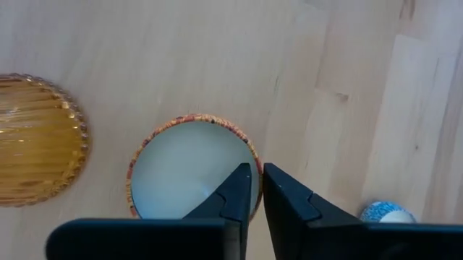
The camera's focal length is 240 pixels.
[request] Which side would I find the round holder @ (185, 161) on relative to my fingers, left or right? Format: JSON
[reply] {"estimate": "left"}
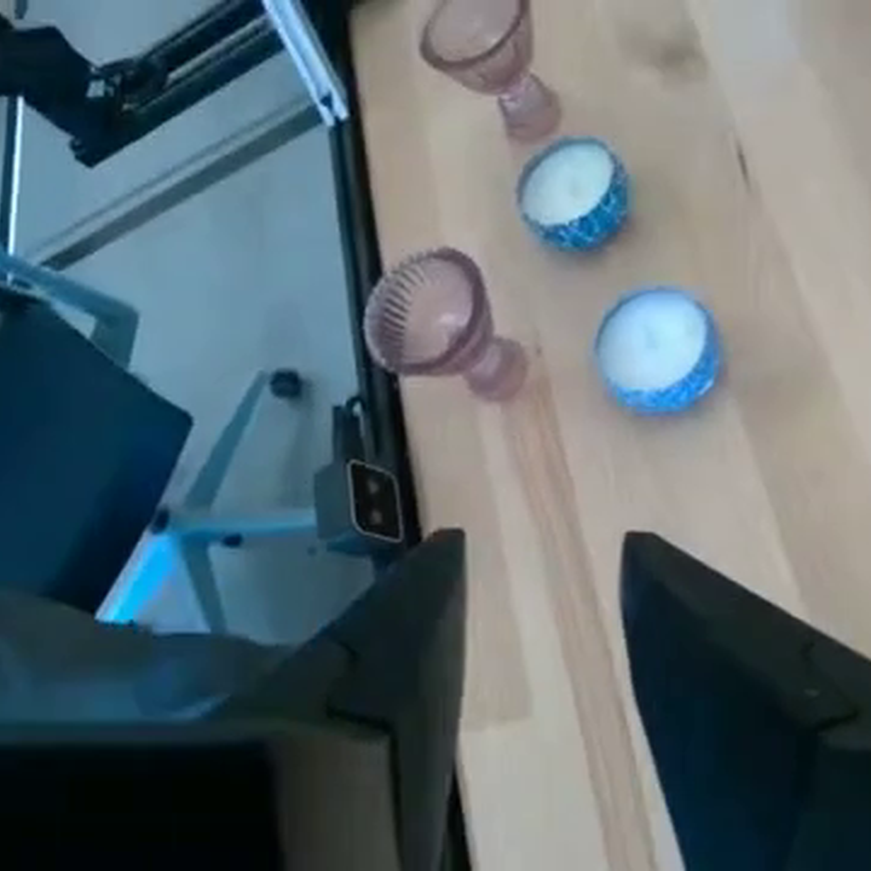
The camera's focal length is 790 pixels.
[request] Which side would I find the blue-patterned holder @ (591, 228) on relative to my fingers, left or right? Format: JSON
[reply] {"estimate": "right"}
